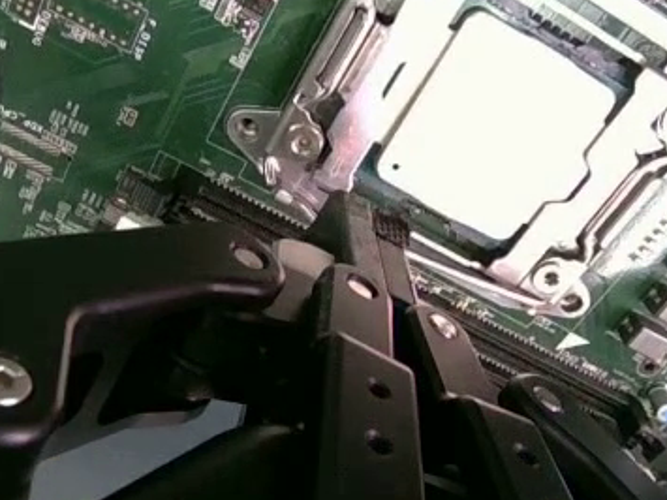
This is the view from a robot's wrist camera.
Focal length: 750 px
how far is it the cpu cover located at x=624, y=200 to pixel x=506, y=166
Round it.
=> 0.03 metres
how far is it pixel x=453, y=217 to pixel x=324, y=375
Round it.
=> 0.09 metres
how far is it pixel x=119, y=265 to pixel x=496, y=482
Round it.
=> 0.05 metres
